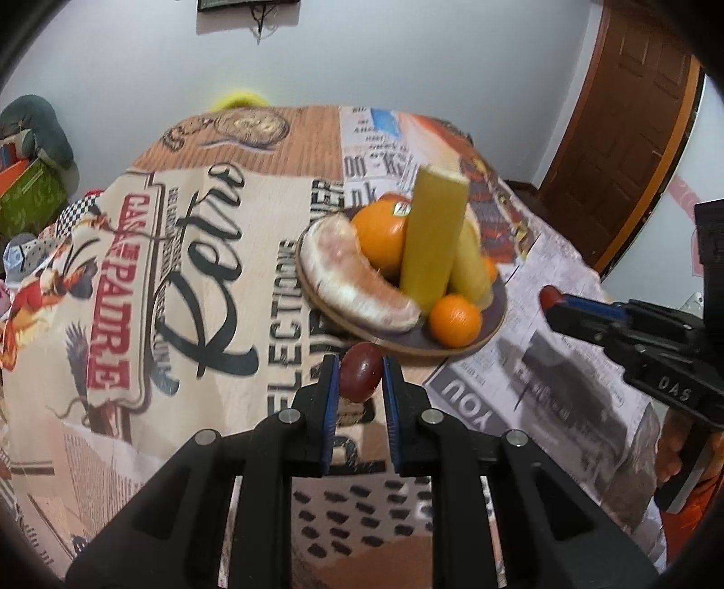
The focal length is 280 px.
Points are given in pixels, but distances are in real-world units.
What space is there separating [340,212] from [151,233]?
0.694ft

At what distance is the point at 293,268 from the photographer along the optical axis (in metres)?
0.234

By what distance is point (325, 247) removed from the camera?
0.197 m

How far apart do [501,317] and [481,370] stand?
0.048 metres

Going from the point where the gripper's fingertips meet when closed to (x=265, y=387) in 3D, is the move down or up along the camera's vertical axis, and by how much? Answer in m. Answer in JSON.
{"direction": "down", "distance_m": 0.027}

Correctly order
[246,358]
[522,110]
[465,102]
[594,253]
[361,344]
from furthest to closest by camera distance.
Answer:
[594,253] > [522,110] > [465,102] > [246,358] > [361,344]

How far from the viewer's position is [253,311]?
0.651ft

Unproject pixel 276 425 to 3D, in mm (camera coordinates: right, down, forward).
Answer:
(-25, 39, 73)

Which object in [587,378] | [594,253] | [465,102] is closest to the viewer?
[587,378]

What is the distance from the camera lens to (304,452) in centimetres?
6.7

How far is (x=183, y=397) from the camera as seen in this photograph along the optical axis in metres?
0.150

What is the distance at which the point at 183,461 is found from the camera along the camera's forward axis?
52 millimetres

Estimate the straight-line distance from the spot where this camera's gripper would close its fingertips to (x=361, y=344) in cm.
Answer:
1.3

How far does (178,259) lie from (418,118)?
0.508m

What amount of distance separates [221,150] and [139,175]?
12.5 centimetres

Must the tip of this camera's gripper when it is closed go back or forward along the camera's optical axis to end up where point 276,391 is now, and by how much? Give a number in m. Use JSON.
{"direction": "forward", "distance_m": 0.035}

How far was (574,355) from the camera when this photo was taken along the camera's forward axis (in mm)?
218

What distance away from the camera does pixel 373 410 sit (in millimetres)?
168

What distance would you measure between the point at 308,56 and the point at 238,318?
118.6cm

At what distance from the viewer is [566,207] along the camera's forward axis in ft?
5.258

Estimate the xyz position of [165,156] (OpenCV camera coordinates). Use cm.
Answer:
(-28.6, -19.7, 29.4)

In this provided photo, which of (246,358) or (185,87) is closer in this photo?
(246,358)

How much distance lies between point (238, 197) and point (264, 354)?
193 mm

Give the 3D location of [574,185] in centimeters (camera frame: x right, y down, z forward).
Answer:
(155.2, -78.0, 148.4)

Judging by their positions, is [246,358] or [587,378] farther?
[587,378]

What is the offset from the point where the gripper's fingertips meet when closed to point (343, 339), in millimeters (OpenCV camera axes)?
(-13, -1, 67)
